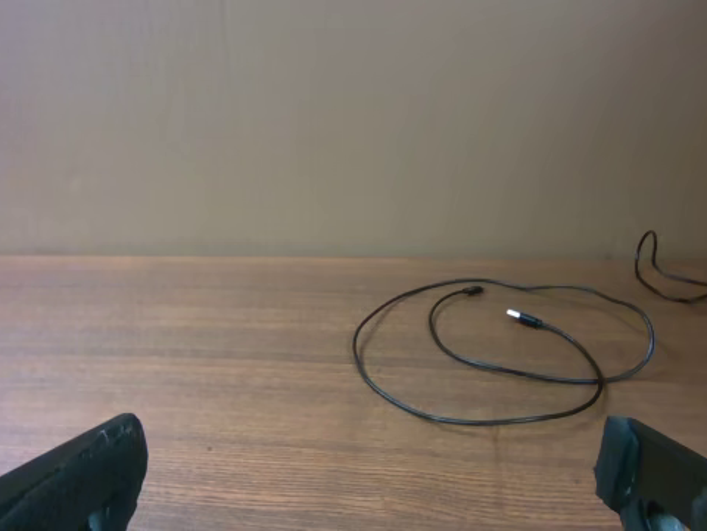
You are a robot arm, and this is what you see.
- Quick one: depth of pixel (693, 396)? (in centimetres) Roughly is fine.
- approximately 36cm
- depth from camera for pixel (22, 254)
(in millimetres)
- approximately 711mm
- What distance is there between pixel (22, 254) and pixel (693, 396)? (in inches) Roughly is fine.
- approximately 33in
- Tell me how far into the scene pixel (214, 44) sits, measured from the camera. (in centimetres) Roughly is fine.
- approximately 56cm
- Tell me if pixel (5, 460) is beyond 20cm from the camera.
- yep
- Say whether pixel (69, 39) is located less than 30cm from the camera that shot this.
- nope
